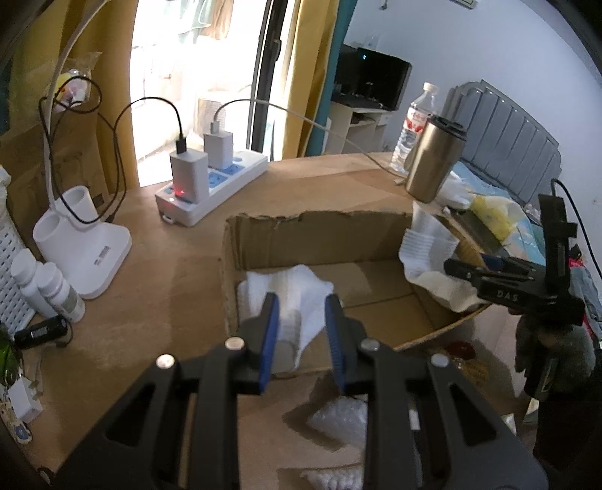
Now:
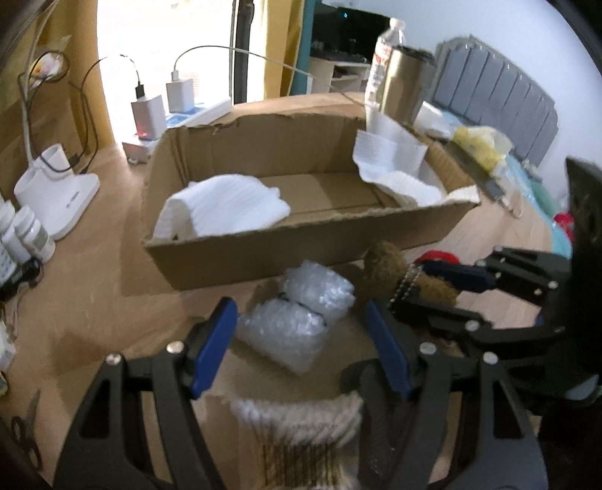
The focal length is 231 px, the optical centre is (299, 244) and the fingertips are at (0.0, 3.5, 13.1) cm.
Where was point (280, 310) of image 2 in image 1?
[349, 407]
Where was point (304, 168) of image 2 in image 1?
[351, 258]
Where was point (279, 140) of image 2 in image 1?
[335, 236]
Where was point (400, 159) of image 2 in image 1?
[435, 252]
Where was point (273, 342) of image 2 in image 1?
[344, 431]
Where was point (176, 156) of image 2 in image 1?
[233, 243]
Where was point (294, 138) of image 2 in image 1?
[348, 232]
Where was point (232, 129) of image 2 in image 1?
[294, 223]
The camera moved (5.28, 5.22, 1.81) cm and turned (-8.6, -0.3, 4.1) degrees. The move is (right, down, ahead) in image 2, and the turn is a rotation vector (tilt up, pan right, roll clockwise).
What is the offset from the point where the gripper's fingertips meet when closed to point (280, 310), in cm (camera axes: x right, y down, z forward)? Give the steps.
Same point in image 1: (349, 407)
Lens distortion: too large to triangulate
Depth by eye ≈ 12.1 cm
Right of the camera = (x − centre x) × depth / focal length = (280 − 299) × 12.1 / 231 = -1.0 cm
Down from the camera = (y − centre y) × depth / focal length = (310 − 244) × 12.1 / 231 = 3.5 cm
Offset = (right, down, depth) − fingertips = (-1.0, 3.5, 12.1) − (0.0, 3.5, 13.1) = (-1.0, 0.0, -1.0) cm
Would the fingertips close on that exact spot? yes
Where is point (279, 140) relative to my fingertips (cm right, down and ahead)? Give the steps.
Same point in image 1: (335, 236)
Lens distortion: too large to triangulate
Depth by eye ≈ 20.1 cm
Right of the camera ≈ -1.8 cm
Down from the camera ≈ -9.7 cm
Offset = (right, down, depth) − fingertips = (-1.8, -9.7, 20.1) − (0.0, 3.5, 13.1) = (-1.8, -13.2, 7.0) cm
Would the fingertips close on that exact spot? no
